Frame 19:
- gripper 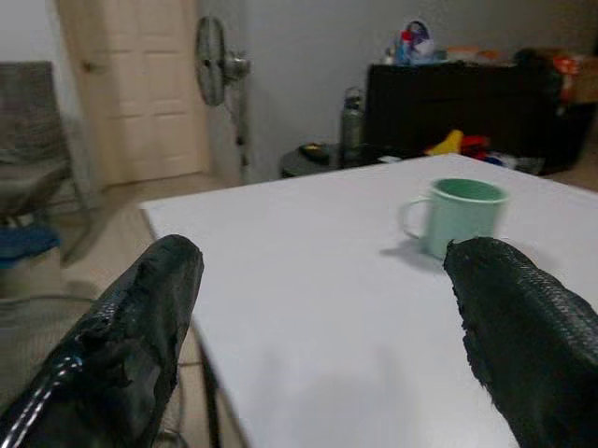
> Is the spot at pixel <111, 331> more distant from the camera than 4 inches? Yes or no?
No.
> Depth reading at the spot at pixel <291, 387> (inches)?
The depth is 10 inches.
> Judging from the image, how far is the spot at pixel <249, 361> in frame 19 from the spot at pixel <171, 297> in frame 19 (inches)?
I get 9 inches.
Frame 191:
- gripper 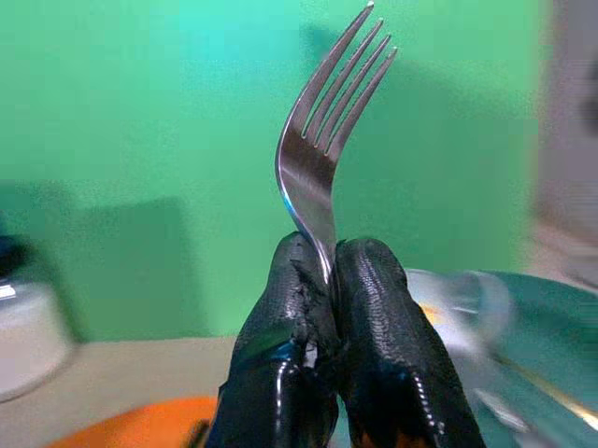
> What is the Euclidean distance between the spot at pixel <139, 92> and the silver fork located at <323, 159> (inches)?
Somewhere around 14 inches.
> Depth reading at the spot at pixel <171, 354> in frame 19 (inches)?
Somewhere near 3 inches.
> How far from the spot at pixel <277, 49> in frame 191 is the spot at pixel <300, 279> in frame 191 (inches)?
About 14 inches.
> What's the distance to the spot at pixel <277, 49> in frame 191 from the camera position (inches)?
15 inches, roughly.
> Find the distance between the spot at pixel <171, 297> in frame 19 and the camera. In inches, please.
About 3 inches.
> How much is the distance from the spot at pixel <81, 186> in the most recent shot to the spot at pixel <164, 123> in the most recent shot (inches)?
That's roughly 5 inches.
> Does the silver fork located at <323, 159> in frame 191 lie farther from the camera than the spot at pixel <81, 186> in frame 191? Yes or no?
No.
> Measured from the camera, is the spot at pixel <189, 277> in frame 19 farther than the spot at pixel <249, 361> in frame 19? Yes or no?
No.
